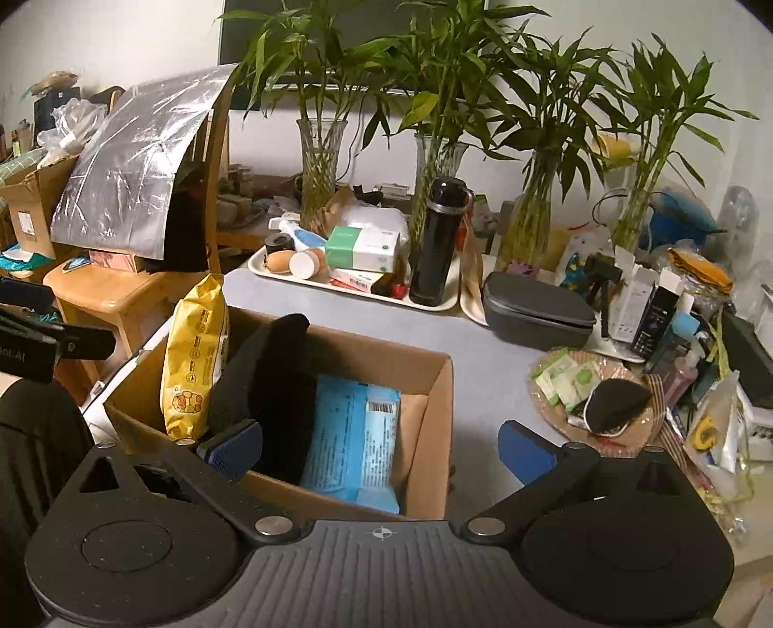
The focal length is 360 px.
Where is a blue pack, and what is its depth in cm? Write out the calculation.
Location: (350, 454)
Endpoints: (312, 436), (393, 450)
Size in the image = sqrt((393 - 312)^2 + (450 - 436)^2) = 82 px
True size: about 6.8 cm
Distance = focal length * true size / size in the image = 360 * 6.8 / 82 = 29.9 cm
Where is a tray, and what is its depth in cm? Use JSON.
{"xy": [256, 262], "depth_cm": 71.3}
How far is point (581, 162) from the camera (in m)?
0.596
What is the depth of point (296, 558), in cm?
4.8
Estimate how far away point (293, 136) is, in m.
1.180
